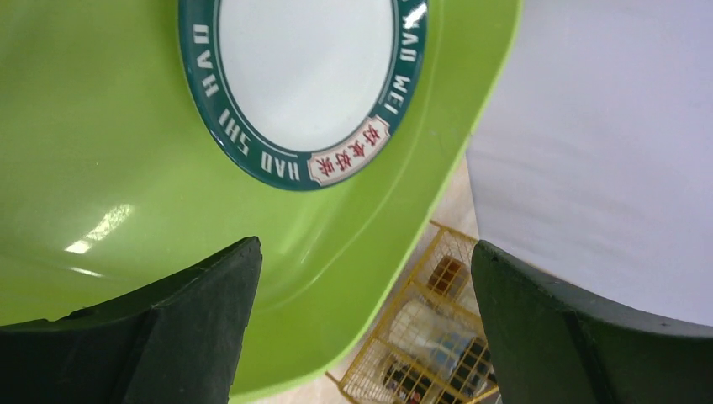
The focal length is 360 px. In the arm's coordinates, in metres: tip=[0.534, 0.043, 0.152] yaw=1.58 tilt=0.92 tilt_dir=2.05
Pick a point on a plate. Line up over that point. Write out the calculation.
Plate: pixel (303, 67)
Spot straight below the gripper: (204, 167)
Gap right in the image ≈ 0.077 m
Gap up in the image ≈ 0.050 m
Image right, in the arm's axes = (cos(yaw), sin(yaw)) = (cos(1.58), sin(1.58)) = (-0.009, 1.000)
Image up, in the arm's axes = (-sin(yaw), cos(yaw)) = (-1.000, -0.009)
Move = gap right × image right + gap up × image up = 0.077 × (-0.009, 1.000) + 0.050 × (-1.000, -0.009) = (-0.051, 0.077) m
New position = tip + move = (0.534, 0.043) + (-0.051, 0.077) = (0.483, 0.120) m
Distance to move = √((-0.051)² + 0.077²) = 0.092 m
Lined up to begin with (within 0.02 m)? 0.092 ≥ 0.02, so no
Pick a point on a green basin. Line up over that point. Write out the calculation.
Green basin: pixel (127, 199)
Spot straight below the gripper: (204, 167)
Gap right in the image ≈ -0.045 m
Gap up in the image ≈ -0.005 m
Image right, in the arm's axes = (cos(yaw), sin(yaw)) = (cos(1.58), sin(1.58)) = (-0.009, 1.000)
Image up, in the arm's axes = (-sin(yaw), cos(yaw)) = (-1.000, -0.009)
Move = gap right × image right + gap up × image up = -0.045 × (-0.009, 1.000) + (-0.005) × (-1.000, -0.009) = (0.005, -0.045) m
New position = tip + move = (0.534, 0.043) + (0.005, -0.045) = (0.539, -0.002) m
Distance to move = √(0.005² + (-0.045)²) = 0.045 m
Lined up to begin with (within 0.02 m)? 0.045 ≥ 0.02, so no
